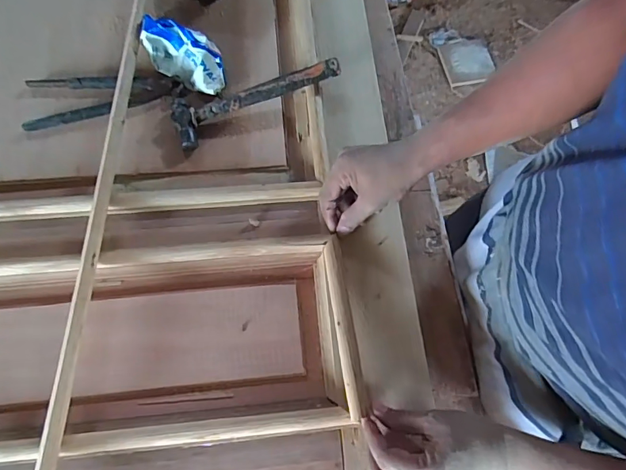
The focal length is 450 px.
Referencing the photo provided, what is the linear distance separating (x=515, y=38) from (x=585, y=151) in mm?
1880

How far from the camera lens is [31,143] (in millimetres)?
621

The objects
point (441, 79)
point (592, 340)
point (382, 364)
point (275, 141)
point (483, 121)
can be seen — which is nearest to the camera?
point (592, 340)

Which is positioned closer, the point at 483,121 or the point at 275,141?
the point at 483,121

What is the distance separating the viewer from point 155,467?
47.0 centimetres

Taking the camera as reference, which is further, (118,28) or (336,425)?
(118,28)

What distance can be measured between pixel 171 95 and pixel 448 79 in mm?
1457

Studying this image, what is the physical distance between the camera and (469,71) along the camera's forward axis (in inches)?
70.78

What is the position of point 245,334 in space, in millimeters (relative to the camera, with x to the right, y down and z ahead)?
(-80, 119, 533)

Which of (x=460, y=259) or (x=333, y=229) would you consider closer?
(x=333, y=229)

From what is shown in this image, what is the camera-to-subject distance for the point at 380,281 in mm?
555

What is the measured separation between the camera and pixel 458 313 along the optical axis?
634mm

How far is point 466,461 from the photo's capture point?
1.330ft

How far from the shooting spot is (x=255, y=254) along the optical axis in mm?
556

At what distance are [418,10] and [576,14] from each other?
1.76 meters

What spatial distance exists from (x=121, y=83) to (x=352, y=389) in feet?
1.69

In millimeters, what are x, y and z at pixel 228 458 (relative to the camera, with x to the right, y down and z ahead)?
(-90, 238, 475)

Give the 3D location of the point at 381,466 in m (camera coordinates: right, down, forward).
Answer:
(0.065, 0.221, 0.426)

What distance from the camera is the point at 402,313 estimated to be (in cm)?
54.4

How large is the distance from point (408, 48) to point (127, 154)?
1.55 meters

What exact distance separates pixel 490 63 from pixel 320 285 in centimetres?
164.4

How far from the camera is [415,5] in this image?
1984 mm

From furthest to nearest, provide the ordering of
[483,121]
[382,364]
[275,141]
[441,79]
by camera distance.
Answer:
1. [441,79]
2. [275,141]
3. [382,364]
4. [483,121]
